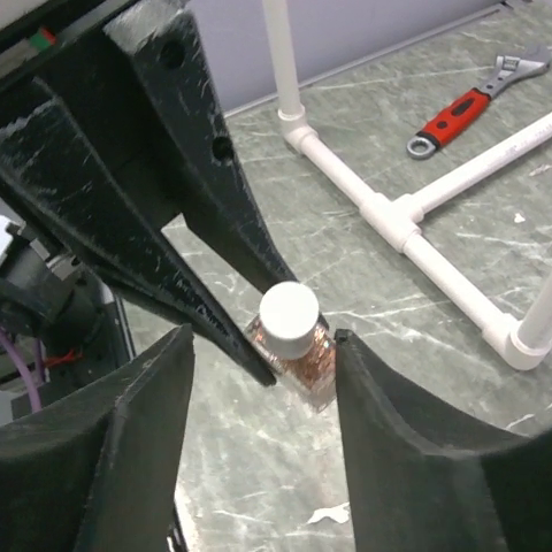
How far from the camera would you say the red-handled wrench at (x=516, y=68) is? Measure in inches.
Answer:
25 inches
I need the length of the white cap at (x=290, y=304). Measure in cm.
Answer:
2 centimetres
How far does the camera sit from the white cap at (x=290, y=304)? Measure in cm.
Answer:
13 centimetres
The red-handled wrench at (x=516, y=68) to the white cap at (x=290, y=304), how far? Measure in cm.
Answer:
66 centimetres
